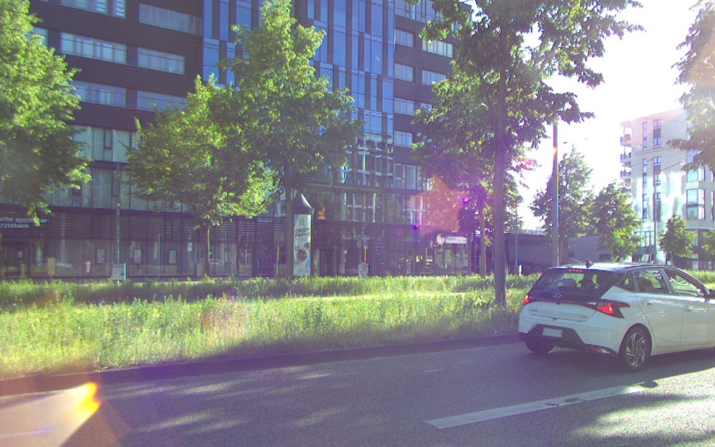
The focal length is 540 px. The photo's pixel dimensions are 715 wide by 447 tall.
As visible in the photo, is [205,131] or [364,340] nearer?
[364,340]

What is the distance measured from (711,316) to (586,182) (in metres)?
39.8

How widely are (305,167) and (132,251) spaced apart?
26.1m

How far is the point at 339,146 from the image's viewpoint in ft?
72.8

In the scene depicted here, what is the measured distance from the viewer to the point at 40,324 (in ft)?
25.6

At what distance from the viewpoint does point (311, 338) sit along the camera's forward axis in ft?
25.7

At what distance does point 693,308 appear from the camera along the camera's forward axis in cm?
795

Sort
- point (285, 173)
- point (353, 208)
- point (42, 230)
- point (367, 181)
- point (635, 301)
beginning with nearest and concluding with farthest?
point (635, 301) < point (285, 173) < point (42, 230) < point (367, 181) < point (353, 208)

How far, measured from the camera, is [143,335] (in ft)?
23.3

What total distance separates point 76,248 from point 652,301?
40.5 m

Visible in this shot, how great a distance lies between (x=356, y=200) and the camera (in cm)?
5739

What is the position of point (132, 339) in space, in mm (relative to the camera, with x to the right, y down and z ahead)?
(-2959, 1463, 6987)

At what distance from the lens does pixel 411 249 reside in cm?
5502

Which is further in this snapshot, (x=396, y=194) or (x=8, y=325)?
(x=396, y=194)

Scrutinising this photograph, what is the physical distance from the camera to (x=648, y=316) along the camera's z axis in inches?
290

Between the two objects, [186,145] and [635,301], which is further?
[186,145]

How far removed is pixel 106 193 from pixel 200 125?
14691 millimetres

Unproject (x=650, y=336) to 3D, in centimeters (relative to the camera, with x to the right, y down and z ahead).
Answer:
(413, 152, 745)

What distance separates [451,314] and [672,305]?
11.2 feet

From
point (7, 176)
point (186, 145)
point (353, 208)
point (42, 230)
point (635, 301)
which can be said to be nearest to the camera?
point (635, 301)

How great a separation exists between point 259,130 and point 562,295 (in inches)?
591

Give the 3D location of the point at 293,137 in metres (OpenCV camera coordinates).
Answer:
(-2.37, -3.04, 19.95)

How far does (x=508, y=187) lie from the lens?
25718mm
